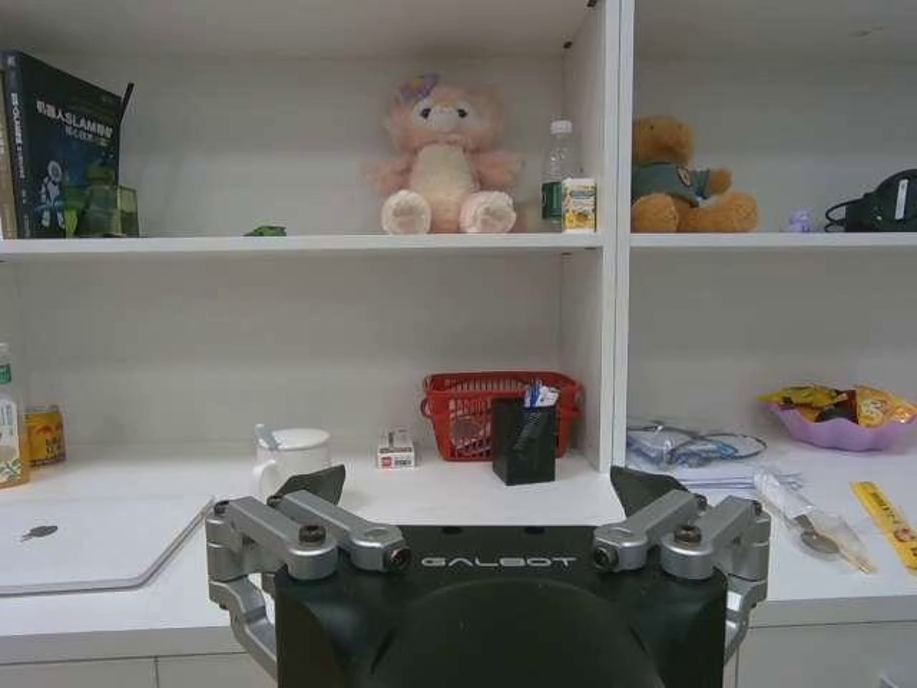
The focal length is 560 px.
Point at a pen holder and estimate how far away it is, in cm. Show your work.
Position in the image: (523, 433)
Edges: (524, 409), (524, 483)
Span in pixels = 483 − 409 = 74 px
Real span ≈ 10.5 cm
Depth = focal length × real span / span in pixels = 560 × 10.5 / 74 = 79.5 cm
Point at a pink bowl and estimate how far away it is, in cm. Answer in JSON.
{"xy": [838, 433], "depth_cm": 88.9}
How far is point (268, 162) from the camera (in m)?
0.97
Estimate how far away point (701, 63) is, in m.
0.99
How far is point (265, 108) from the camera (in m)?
0.96
